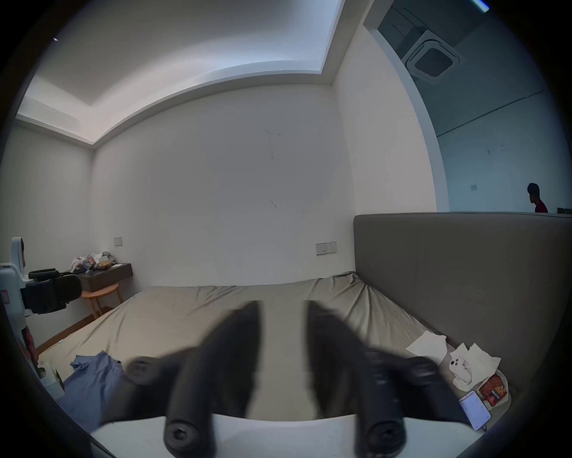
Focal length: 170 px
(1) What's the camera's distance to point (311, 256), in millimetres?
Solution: Approximately 1355 millimetres.
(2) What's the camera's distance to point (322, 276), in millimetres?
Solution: Approximately 1368 millimetres.
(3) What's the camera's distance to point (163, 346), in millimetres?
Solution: Approximately 533 millimetres.
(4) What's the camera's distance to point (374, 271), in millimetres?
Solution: Approximately 1000 millimetres.
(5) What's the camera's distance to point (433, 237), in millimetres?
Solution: Approximately 486 millimetres.
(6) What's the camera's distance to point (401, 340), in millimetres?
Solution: Approximately 486 millimetres.
